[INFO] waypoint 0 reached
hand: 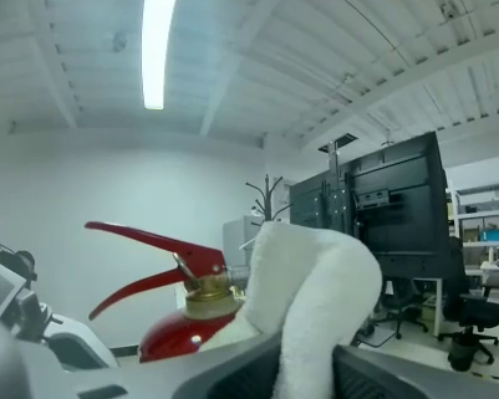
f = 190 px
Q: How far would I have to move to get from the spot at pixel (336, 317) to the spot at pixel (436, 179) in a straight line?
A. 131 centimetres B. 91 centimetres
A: B. 91 centimetres
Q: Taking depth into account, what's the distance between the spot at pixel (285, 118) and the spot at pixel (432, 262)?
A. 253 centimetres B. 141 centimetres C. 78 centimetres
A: A. 253 centimetres
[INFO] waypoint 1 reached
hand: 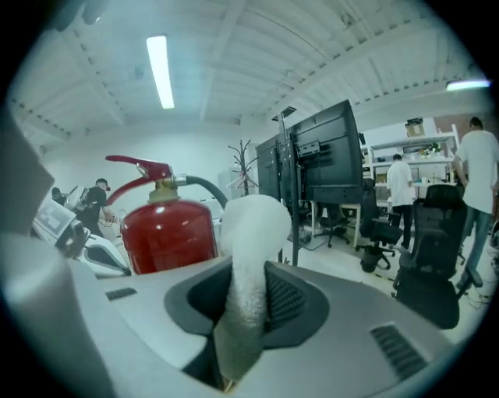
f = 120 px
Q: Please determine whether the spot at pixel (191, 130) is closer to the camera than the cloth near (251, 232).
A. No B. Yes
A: A. No
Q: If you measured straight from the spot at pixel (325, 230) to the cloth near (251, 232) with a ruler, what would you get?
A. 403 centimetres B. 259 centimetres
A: B. 259 centimetres
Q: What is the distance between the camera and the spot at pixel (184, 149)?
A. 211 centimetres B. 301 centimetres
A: A. 211 centimetres
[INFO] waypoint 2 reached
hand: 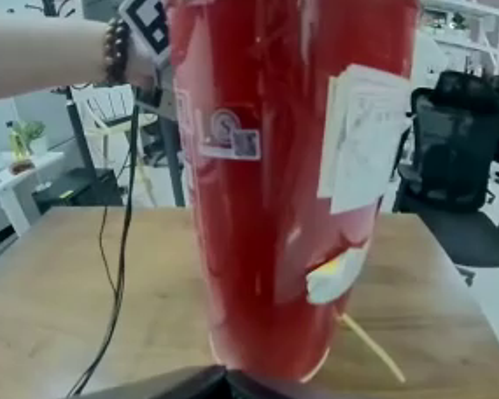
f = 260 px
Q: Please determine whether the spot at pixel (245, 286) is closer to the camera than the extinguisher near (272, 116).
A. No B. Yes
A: A. No
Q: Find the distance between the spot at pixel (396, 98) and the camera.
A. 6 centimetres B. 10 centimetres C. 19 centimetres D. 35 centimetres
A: B. 10 centimetres
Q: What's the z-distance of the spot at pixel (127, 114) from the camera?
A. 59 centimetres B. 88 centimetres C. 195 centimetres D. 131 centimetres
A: C. 195 centimetres
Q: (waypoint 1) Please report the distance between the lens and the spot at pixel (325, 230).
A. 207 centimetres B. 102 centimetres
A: A. 207 centimetres
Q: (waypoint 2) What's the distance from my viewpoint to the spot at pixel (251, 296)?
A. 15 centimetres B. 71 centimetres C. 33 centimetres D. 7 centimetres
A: A. 15 centimetres
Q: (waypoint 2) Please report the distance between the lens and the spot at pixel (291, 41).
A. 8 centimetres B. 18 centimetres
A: A. 8 centimetres
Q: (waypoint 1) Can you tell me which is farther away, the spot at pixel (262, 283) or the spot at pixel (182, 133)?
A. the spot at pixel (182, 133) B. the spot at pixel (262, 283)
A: A. the spot at pixel (182, 133)
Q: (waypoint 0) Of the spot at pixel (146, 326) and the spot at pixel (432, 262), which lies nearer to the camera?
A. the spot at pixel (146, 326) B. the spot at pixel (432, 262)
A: B. the spot at pixel (432, 262)
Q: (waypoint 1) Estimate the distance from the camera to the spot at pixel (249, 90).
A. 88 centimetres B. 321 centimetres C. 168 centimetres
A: C. 168 centimetres
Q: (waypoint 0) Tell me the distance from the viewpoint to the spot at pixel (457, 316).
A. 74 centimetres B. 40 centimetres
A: A. 74 centimetres
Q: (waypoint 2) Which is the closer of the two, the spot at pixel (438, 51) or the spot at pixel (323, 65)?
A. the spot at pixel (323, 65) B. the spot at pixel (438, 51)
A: A. the spot at pixel (323, 65)
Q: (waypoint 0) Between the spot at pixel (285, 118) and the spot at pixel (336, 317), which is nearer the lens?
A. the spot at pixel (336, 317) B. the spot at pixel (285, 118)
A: A. the spot at pixel (336, 317)
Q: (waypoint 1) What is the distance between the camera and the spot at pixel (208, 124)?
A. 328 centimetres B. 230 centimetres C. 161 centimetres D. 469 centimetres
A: B. 230 centimetres
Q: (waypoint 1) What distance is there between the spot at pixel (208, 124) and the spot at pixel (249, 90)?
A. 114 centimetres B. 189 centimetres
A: A. 114 centimetres
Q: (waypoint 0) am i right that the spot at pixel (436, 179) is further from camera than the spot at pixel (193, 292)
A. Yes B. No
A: A. Yes
